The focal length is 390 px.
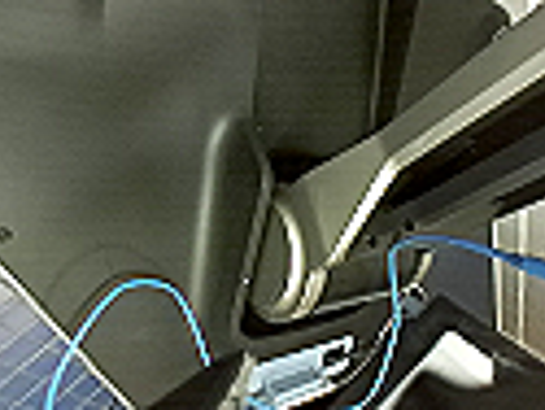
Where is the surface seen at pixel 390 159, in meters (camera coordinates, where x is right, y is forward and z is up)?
(0.077, 0.252, 0.030)

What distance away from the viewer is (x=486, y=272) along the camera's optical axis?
1570mm

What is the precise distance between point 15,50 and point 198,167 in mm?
139

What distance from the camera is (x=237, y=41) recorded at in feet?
1.042

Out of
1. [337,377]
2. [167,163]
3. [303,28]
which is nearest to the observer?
[167,163]

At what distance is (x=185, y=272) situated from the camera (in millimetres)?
342

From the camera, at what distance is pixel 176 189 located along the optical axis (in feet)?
1.050

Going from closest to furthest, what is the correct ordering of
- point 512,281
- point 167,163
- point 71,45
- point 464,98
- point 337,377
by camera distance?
point 464,98
point 71,45
point 167,163
point 337,377
point 512,281

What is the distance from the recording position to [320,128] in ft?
1.387

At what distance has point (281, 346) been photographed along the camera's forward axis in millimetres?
450

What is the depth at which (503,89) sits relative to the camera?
205 millimetres

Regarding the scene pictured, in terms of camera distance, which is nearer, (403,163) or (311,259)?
(403,163)

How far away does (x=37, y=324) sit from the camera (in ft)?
2.078

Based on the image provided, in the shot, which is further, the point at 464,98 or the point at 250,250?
the point at 250,250

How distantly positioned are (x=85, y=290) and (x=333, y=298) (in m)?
0.202

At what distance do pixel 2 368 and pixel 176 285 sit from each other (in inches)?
19.25

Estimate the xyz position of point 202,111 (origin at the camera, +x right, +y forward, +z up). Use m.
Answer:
(-0.055, 0.316, 0.075)

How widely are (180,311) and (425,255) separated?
245 mm

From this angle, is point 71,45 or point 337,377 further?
point 337,377

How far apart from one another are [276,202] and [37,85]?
0.184m

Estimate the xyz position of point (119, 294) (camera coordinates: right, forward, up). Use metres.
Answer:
(-0.121, 0.315, -0.071)

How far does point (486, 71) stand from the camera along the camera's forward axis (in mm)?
211

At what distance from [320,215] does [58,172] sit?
18.6 cm
